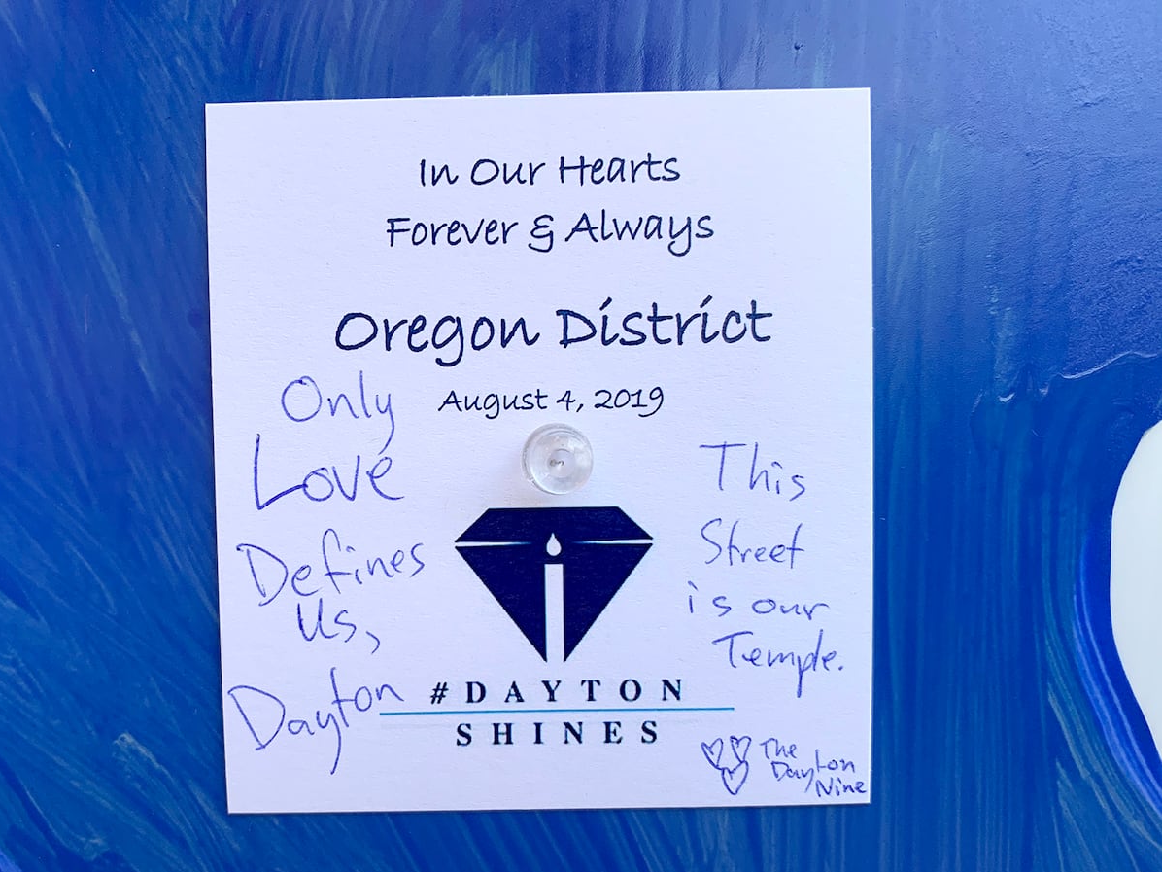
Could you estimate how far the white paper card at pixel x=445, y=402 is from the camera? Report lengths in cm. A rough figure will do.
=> Depth: 15cm.
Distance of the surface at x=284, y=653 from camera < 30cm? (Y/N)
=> Y
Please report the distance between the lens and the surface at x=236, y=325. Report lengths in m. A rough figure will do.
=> Looks like 0.14m.
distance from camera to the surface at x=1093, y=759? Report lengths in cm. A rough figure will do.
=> Estimated at 15cm.
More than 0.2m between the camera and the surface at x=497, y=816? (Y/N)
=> N
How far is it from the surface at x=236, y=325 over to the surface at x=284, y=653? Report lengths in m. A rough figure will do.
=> Estimated: 0.05m.
